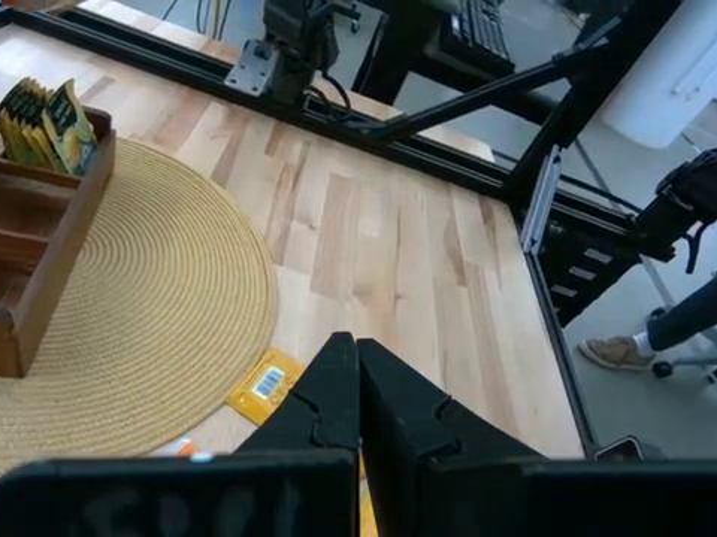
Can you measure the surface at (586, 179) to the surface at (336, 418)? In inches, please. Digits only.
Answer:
140.9
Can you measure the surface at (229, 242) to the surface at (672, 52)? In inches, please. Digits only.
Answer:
171.1
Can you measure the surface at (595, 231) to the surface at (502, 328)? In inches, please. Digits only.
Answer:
12.9
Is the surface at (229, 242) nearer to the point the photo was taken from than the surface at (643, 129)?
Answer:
yes
